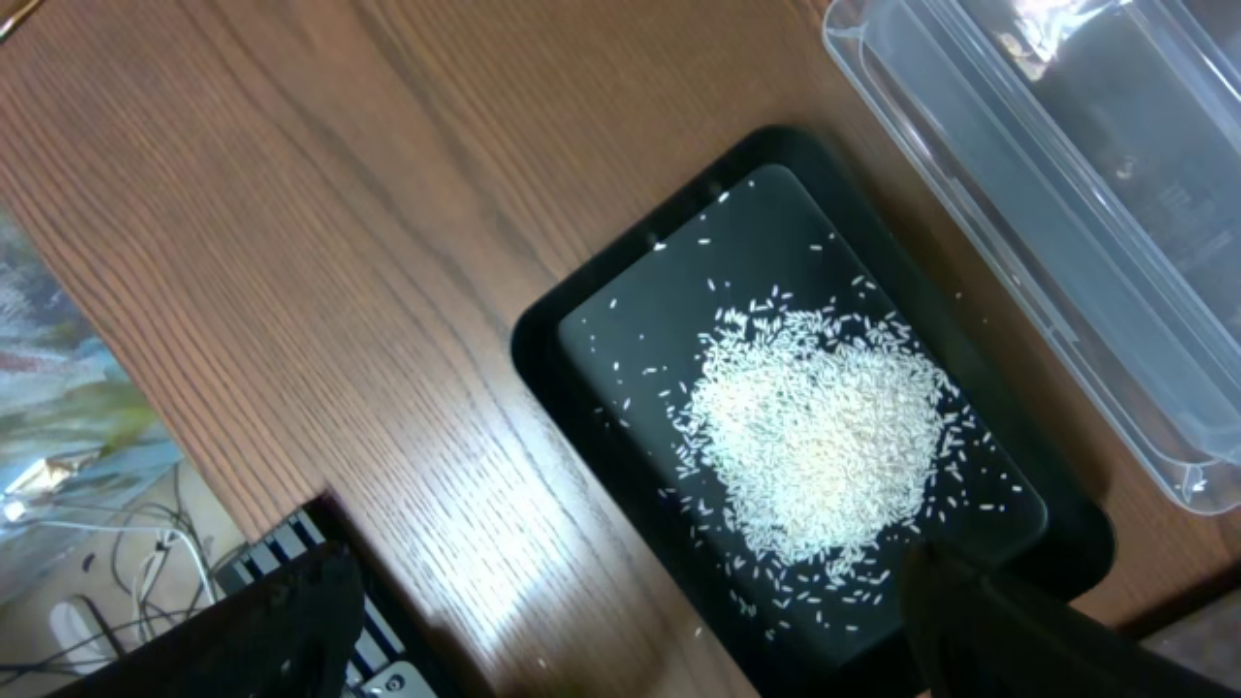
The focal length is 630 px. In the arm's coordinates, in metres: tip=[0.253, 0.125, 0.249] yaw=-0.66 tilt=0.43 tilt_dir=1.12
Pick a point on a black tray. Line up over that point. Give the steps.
Black tray: pixel (768, 223)
Spot straight below the gripper: (667, 391)
Error right in the picture ≈ 0.054 m
Error up in the picture ≈ 0.092 m
Picture right, in the arm's axes = (cos(yaw), sin(yaw)) = (cos(-0.66), sin(-0.66)) = (0.790, -0.613)
Picture up, in the arm's axes = (-sin(yaw), cos(yaw)) = (0.613, 0.790)
Move = error right × picture right + error up × picture up = 0.054 × (0.790, -0.613) + 0.092 × (0.613, 0.790) = (0.099, 0.040) m
Target = tip + move = (0.253, 0.125) + (0.099, 0.040) = (0.352, 0.165) m
Length of the move = √(0.099² + 0.040²) = 0.107 m
Already lined up (within 0.02 m)? 0.107 ≥ 0.02, so no
